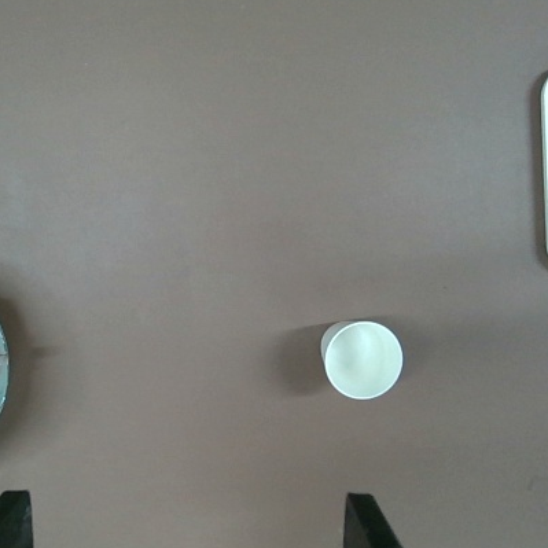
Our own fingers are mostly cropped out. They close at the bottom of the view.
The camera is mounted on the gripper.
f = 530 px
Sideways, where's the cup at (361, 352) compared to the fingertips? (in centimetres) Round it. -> right: 16 centimetres
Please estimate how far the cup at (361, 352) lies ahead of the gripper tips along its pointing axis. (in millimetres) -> roughly 410 millimetres
